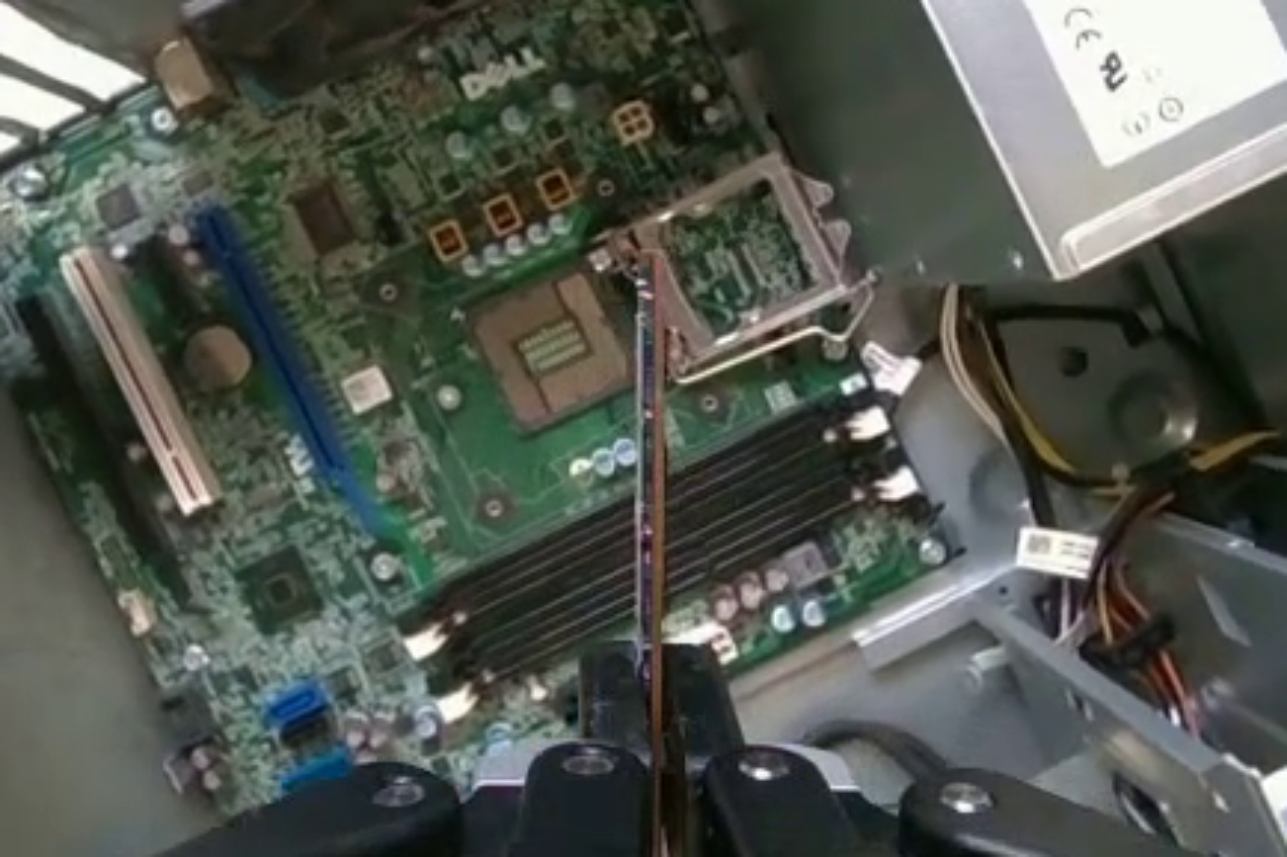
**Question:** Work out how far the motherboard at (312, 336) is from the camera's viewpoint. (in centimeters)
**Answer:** 36.5 cm.

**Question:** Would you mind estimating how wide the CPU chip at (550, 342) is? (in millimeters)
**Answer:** 39 mm.

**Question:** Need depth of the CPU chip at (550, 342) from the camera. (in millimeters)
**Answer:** 366 mm.

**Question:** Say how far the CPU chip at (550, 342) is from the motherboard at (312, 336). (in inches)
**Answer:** 2.9 in.

